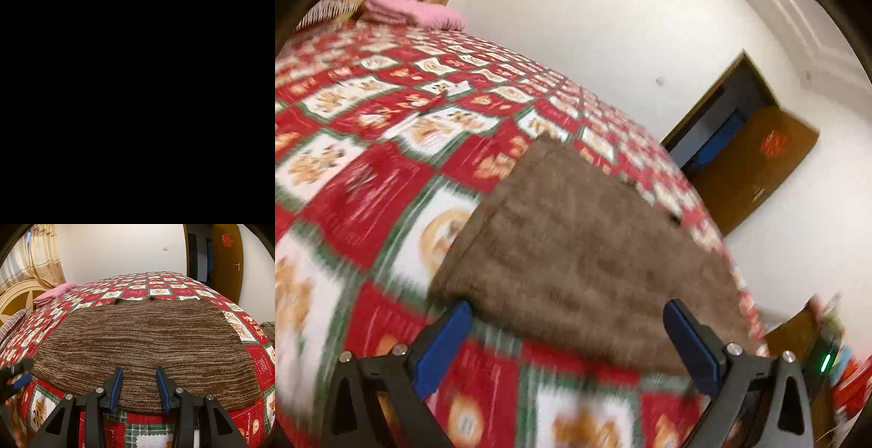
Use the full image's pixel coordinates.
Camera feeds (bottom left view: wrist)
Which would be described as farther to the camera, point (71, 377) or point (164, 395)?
point (71, 377)

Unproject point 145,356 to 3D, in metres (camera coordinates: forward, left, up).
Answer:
(0.134, -0.008, -0.017)

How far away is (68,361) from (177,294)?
37.7cm

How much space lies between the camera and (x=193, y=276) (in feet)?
9.455

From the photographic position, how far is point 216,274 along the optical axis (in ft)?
5.131

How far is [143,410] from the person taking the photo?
89mm

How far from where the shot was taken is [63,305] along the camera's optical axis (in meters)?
0.494

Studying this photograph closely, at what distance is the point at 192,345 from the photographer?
138mm

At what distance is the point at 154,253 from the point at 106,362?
7.369 feet

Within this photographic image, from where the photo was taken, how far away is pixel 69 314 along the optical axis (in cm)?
27.6

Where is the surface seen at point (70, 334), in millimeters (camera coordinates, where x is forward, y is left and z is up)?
(194, 149, 18)

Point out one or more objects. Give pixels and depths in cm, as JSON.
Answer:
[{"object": "brown knitted garment", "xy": [146, 344], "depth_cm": 14.6}, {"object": "bed", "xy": [160, 291], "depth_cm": 36.9}]

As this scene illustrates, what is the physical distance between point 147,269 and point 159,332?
212.6 centimetres

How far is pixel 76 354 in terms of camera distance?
153 mm

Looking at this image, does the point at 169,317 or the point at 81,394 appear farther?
the point at 169,317

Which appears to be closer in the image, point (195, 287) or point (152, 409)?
point (152, 409)

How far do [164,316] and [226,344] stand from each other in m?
0.125

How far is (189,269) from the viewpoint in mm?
2715
